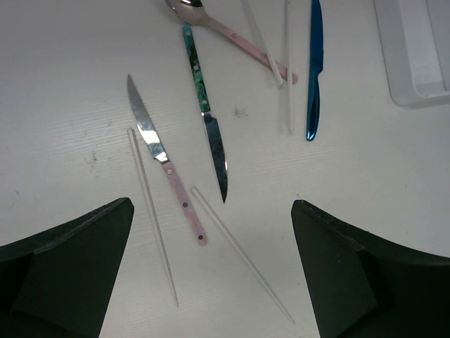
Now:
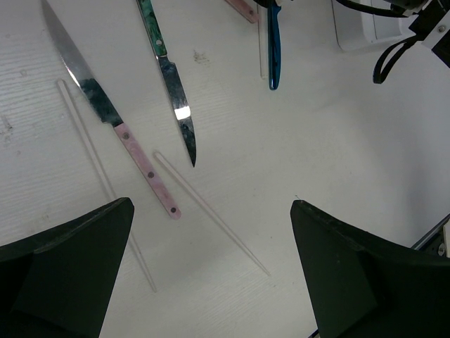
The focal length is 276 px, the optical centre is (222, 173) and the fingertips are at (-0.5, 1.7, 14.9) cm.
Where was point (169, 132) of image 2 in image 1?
[206, 172]
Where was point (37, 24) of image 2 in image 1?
[122, 92]
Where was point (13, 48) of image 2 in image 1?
[106, 108]
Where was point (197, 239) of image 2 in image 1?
[220, 268]
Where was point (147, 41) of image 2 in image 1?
[196, 101]
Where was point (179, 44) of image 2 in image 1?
[222, 102]
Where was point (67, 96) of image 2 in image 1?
[133, 140]
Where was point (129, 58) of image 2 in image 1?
[180, 114]
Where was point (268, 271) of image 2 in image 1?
[292, 319]
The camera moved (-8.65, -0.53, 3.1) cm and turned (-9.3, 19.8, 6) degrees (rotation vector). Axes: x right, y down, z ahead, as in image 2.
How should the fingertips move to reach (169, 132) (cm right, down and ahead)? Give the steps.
Same point in image 1: (206, 172)
Lens distortion: small
With the camera's turn undone = (206, 172) rotated by (9.3, -19.8, -6) degrees = (101, 132)
Shift in x = 101 − 169 = -68 px
Pixels from centre = 101 − 222 = -121 px
Depth = (focal length × move right − pixels from centre × move ahead) / shift = (276 × (-8.65) − (-121) × 3.1) / (-68) = (-2387.4 − (-375.1)) / (-68) = -2012.3 / (-68) = 29.6 cm
Right of the camera = (x − centre x) × depth / focal length = (169 − 222) × 29.6 / 276 = -5.7 cm
Down from the camera = (y − centre y) × depth / focal length = (132 − 173) × 29.6 / 276 = -4.4 cm
From the fingertips = (right, down, depth) − fingertips = (-5.7, -4.4, 29.6) − (-0.5, 1.7, 14.9) = (-5.2, -6.1, 14.7) cm
Would closing now pinch that exact spot? no
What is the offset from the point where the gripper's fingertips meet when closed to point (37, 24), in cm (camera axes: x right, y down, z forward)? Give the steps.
Same point in image 1: (122, 92)
Lens distortion: small
With the camera's turn undone = (122, 92) rotated by (9.3, -19.8, -6) degrees = (-35, 34)
Shift in x = -35 − 37 = -72 px
Pixels from centre = -35 − 222 = -257 px
Depth = (focal length × move right − pixels from centre × move ahead) / shift = (276 × (-8.65) − (-257) × 3.1) / (-72) = (-2387.4 − (-796.7)) / (-72) = -1590.7 / (-72) = 22.1 cm
Right of the camera ≈ -15.0 cm
Down from the camera ≈ -12.1 cm
From the fingertips = (right, down, depth) − fingertips = (-15.0, -12.1, 22.1) − (-0.5, 1.7, 14.9) = (-14.5, -13.8, 7.2) cm
Would closing now pinch that exact spot? no
